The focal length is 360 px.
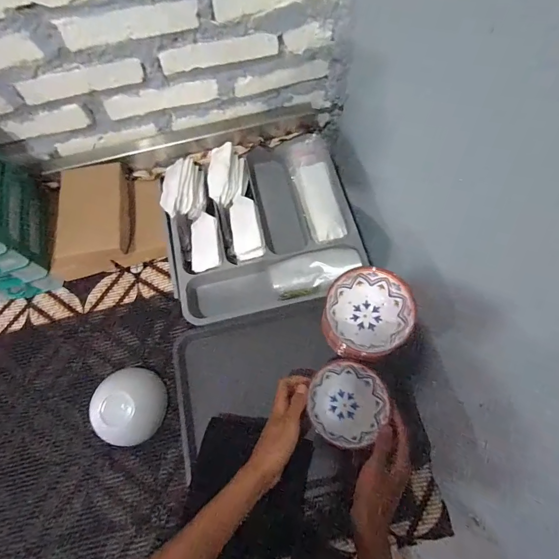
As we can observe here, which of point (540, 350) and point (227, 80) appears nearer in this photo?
point (540, 350)

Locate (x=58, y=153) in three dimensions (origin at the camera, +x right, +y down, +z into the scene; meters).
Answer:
(-0.424, -0.241, 0.670)

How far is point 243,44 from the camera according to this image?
0.57m

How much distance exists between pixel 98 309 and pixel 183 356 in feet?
0.63

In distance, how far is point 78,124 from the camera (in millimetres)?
635

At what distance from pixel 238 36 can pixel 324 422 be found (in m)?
0.61

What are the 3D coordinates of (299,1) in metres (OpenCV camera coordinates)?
(0.028, -0.414, 0.533)

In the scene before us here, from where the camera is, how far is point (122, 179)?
0.67 meters

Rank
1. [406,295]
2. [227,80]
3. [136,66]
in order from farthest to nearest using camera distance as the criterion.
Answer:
[227,80] → [136,66] → [406,295]

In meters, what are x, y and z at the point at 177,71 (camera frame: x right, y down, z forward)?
(-0.169, -0.342, 0.584)

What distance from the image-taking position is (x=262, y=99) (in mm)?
674

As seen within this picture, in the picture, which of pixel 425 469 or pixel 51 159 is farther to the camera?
pixel 51 159

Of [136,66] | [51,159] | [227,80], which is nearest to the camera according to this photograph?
[136,66]

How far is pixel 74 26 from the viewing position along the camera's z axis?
492mm

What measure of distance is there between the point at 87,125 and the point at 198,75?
0.23 meters

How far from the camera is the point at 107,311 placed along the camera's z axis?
0.67 meters

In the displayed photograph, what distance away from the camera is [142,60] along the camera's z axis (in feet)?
1.82

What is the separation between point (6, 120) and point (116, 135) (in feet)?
0.56

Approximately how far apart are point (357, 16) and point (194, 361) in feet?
2.01

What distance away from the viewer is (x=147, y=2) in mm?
487

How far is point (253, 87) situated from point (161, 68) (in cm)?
16.4

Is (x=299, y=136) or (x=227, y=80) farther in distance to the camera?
(x=299, y=136)

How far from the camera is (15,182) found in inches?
24.02
